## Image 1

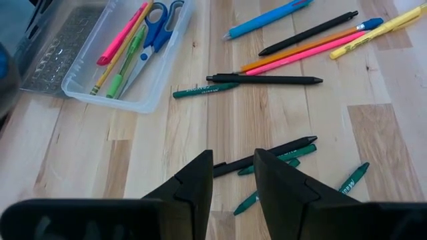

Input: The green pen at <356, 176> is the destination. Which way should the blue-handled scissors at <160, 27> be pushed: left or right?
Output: right
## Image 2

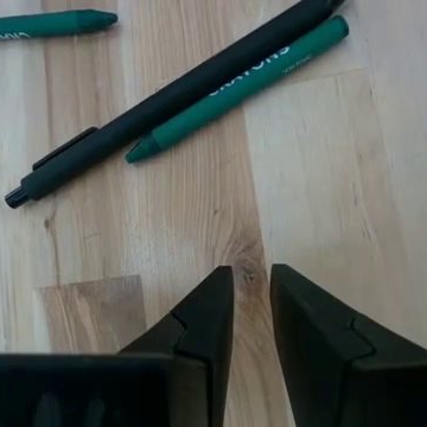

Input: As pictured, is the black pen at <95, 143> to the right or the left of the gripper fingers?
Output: left
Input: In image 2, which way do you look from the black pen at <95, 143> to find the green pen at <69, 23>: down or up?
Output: up
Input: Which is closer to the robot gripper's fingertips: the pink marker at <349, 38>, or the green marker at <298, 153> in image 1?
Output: green marker
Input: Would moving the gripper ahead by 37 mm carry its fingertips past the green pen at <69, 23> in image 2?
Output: No
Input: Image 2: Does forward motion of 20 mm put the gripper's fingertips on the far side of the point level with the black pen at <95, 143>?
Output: No
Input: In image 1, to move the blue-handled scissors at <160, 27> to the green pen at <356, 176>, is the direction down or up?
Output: down
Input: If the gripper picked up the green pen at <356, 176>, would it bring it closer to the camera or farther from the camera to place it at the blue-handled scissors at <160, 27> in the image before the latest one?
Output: farther
